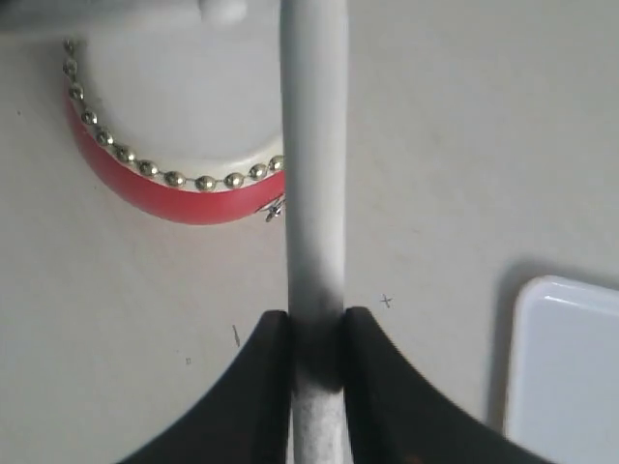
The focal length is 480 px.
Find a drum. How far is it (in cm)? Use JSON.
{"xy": [175, 110], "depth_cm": 22.3}
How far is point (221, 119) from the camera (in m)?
0.23
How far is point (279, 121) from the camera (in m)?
0.23
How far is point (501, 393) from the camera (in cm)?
35.5
